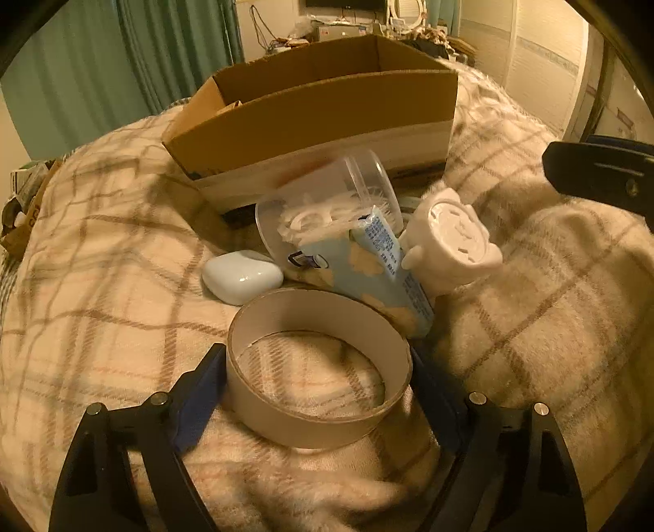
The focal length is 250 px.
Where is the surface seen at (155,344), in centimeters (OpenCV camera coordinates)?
(-7.6, 3.1, 9.9)

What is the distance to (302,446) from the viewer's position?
8.1cm

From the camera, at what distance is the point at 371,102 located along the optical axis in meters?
0.13

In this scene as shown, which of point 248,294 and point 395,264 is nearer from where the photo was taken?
point 395,264

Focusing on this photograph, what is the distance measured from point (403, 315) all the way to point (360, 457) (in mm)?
70

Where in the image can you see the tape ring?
[319,368]

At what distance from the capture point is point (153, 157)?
219 millimetres

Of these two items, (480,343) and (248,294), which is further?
(248,294)

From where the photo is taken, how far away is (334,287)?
0.13m

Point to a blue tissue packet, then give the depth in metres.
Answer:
(368, 269), 0.112 metres

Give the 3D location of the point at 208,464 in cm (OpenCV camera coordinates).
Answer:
(-3.6, 6.2, 6.1)

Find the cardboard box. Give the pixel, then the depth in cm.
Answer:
[319, 110], 13.5 cm

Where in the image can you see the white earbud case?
(241, 276)

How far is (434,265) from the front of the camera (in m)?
0.10

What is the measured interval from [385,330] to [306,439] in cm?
6.7

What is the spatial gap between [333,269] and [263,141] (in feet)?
0.34

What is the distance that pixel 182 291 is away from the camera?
0.465 feet

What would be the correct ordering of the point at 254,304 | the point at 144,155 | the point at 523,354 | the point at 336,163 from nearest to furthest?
the point at 523,354
the point at 254,304
the point at 336,163
the point at 144,155

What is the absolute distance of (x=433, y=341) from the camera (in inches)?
4.87

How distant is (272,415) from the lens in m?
0.07
